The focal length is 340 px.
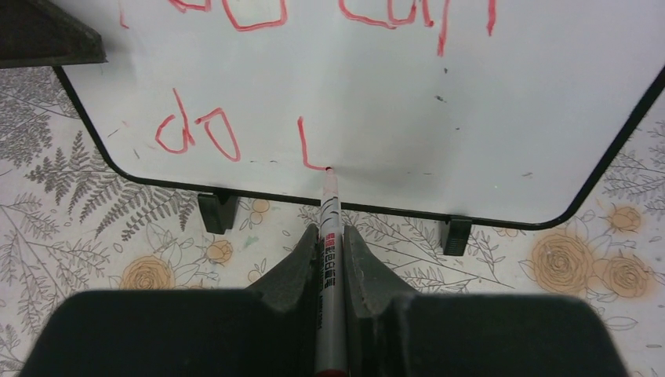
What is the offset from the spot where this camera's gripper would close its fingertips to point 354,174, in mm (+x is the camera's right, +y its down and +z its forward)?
(12, -29, 51)

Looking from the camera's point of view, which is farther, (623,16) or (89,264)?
(89,264)

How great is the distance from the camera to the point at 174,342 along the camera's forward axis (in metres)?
0.031

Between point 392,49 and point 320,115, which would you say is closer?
point 392,49

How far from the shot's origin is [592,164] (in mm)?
172

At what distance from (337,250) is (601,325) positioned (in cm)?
9.6

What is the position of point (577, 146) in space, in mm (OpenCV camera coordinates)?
(120, -23, 167)

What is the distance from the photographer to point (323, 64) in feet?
0.523

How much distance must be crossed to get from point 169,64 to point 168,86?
0.013 m

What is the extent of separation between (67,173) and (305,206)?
0.192 m

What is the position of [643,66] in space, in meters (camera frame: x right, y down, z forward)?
(0.127, -0.052, 0.139)

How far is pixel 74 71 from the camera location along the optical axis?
0.598 ft

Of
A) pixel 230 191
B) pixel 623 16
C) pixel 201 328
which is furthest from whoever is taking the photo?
pixel 230 191

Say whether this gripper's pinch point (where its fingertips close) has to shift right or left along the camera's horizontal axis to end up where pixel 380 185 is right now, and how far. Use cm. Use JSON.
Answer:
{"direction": "right", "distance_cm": 2.8}

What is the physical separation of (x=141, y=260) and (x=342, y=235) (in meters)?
0.180

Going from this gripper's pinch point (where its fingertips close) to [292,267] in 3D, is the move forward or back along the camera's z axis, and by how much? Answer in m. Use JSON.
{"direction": "back", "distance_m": 0.053}

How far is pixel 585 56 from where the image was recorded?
5.51 inches

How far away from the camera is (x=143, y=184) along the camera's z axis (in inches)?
9.31

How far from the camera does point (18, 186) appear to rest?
263mm

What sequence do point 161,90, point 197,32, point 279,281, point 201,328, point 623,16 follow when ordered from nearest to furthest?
point 201,328 < point 279,281 < point 623,16 < point 197,32 < point 161,90

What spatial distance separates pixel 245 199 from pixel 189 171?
0.046 metres

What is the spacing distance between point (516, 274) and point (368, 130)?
0.145 m

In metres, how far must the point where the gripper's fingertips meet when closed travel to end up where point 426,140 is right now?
0.072

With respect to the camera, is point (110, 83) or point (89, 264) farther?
point (89, 264)

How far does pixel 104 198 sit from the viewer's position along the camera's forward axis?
0.257 metres

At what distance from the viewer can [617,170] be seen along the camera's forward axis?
9.48 inches

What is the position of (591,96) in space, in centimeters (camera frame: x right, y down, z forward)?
(11.5, -4.3, 15.0)
